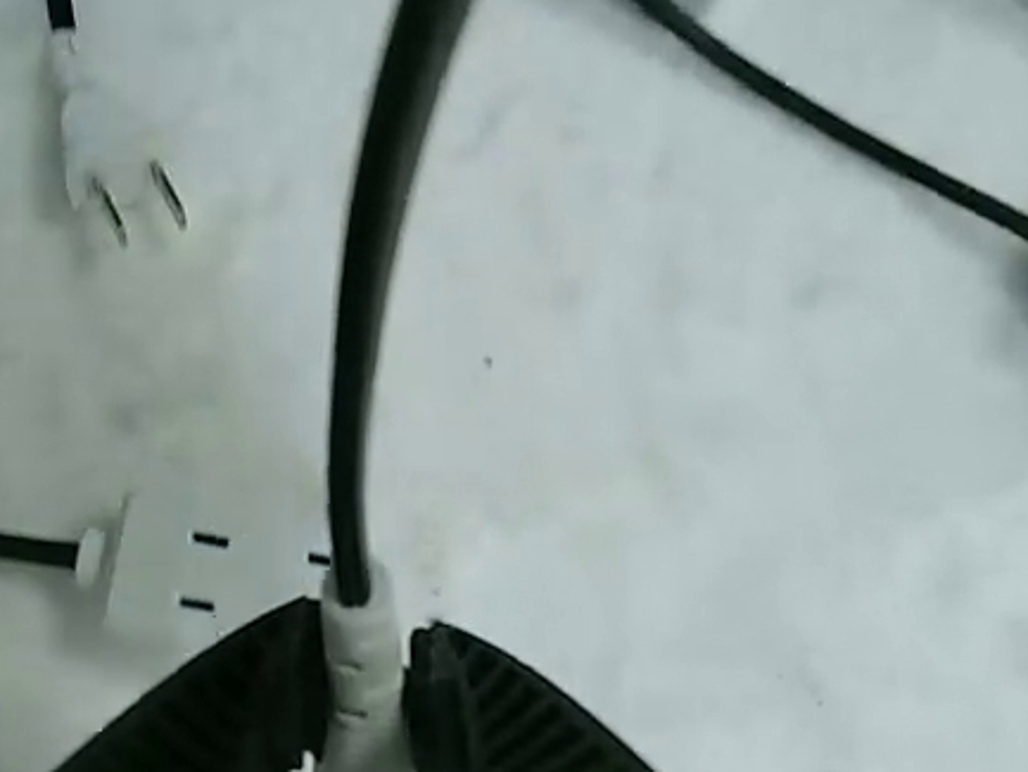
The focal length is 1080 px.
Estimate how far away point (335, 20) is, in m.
0.25
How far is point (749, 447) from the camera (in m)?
0.23
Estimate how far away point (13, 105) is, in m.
0.25
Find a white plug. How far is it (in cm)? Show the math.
Location: (112, 169)
Edges: (50, 39), (132, 214)
Apparent size = sqrt((132 - 50)^2 + (214 - 39)^2) = 193 px
Physical size ≈ 4.3 cm
Distance = focal length * physical size / apparent size = 1080 * 4.3 / 193 = 24.1 cm
